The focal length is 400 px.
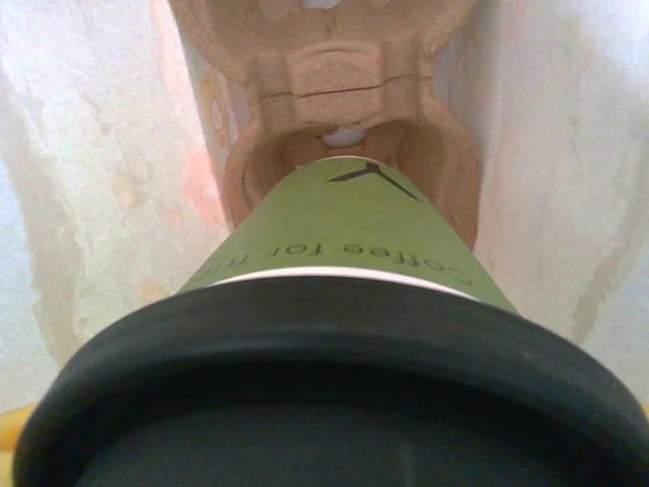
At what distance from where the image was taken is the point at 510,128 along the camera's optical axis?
0.634 feet

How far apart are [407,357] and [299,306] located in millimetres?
16

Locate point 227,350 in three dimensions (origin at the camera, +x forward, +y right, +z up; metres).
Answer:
(0.053, -0.012, -0.014)

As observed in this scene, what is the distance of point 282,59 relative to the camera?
15.9 centimetres

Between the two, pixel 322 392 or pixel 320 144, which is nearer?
pixel 322 392

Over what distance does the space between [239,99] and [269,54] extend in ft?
0.116

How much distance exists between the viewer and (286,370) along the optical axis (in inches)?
2.11

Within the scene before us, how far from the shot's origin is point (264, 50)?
0.161m

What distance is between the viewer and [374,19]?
16.0 cm

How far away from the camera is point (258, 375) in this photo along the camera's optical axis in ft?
0.178

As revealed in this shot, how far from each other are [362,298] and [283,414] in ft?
0.062

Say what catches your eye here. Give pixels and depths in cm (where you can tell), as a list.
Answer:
- brown cardboard carrier [335, 82]
- paper bag [92, 183]
- black lid [335, 406]: 5.3 cm
- takeout coffee [335, 232]

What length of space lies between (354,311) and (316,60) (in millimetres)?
131

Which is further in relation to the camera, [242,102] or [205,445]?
[242,102]

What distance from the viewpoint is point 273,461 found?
5.0 cm

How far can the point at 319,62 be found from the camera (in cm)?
15.7

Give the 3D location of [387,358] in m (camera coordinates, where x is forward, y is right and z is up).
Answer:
(0.052, 0.009, -0.015)
